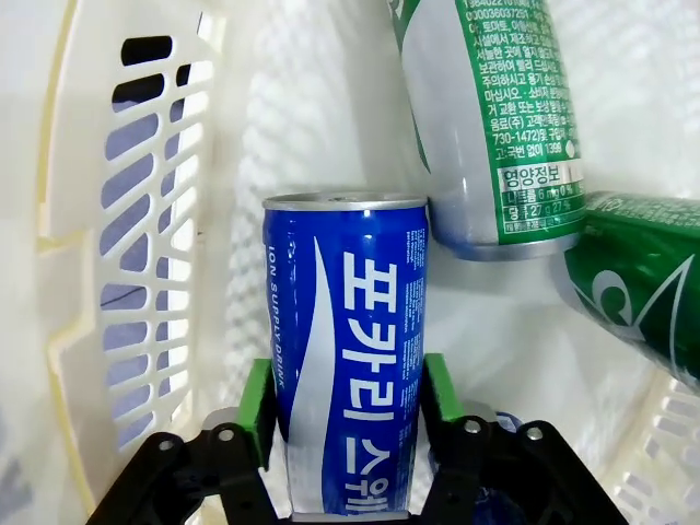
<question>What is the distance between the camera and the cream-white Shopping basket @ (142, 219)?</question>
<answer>Around 9.9 cm.</answer>
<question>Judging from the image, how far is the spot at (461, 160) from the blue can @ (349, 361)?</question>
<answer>I get 6.2 cm.</answer>
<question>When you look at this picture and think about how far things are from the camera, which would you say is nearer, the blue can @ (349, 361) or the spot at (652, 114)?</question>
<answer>Going with the blue can @ (349, 361).</answer>
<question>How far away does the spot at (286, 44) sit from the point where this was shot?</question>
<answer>13.3 cm or so.</answer>
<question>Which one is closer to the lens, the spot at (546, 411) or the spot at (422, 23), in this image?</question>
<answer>The spot at (422, 23) sits closer.</answer>
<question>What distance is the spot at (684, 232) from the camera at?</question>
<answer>Roughly 7.3 cm.</answer>
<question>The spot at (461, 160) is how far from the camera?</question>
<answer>The camera is 9.7 cm from the spot at (461, 160).</answer>
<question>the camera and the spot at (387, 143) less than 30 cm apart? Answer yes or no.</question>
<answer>yes</answer>
